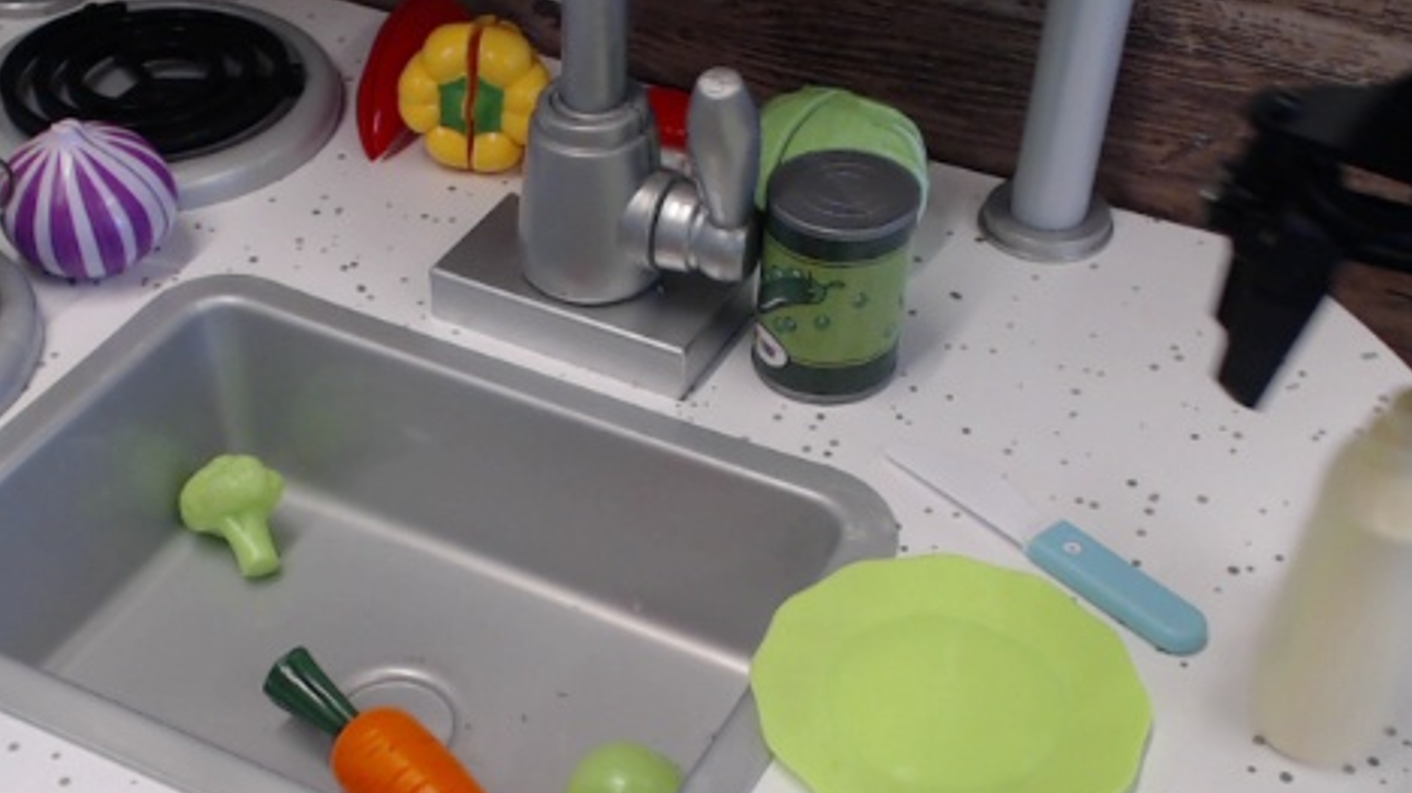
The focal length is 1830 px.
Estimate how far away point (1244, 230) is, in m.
0.373
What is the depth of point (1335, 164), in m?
0.365
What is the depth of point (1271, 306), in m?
0.376
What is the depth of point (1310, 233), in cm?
36.0
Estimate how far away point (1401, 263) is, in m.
0.373
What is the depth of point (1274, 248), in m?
0.366
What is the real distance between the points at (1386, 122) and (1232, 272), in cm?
5.0
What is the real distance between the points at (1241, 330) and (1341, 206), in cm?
3.2
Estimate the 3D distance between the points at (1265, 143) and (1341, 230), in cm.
2.3
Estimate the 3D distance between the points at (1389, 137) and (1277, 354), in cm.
5.0
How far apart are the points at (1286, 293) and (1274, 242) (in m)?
0.012
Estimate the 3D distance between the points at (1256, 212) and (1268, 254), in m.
0.009
